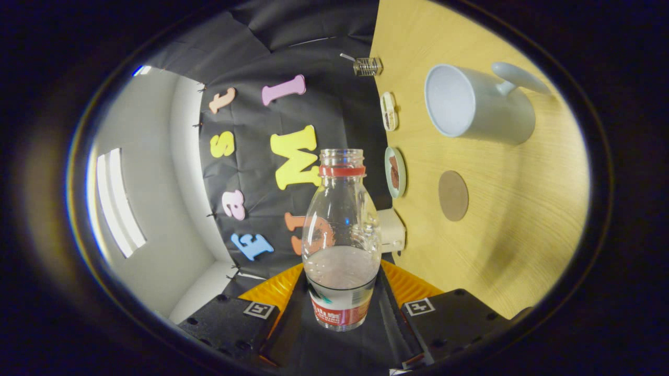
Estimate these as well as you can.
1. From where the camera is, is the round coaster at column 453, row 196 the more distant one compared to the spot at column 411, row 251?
no
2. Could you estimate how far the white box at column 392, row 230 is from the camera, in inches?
22
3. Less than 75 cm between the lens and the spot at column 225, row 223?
no
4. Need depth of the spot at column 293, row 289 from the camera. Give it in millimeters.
94
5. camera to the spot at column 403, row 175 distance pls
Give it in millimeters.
515
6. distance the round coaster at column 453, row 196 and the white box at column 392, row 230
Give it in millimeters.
334
